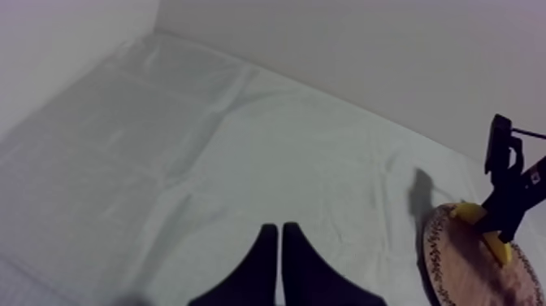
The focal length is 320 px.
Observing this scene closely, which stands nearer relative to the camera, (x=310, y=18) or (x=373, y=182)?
(x=373, y=182)

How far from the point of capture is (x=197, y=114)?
466 mm

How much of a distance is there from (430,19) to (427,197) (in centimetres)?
36.3

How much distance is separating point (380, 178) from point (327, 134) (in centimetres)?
11.9

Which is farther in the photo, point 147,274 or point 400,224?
point 400,224

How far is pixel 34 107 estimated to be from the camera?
35.1 centimetres

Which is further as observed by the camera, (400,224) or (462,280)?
(400,224)

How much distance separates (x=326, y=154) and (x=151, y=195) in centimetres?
27.7

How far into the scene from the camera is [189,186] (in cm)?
35.6

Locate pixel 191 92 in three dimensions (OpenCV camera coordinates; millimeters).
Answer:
(-135, -105, 504)

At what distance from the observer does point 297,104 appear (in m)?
0.581

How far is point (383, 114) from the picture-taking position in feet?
2.201

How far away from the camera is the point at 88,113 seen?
0.391 meters

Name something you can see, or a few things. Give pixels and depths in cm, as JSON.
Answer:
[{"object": "board", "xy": [467, 273], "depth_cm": 35.3}]

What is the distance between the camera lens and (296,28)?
606mm

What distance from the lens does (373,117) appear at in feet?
2.132

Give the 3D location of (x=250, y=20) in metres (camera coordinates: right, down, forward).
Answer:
(-0.046, -0.279, 0.610)

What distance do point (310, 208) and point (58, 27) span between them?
1.438 feet
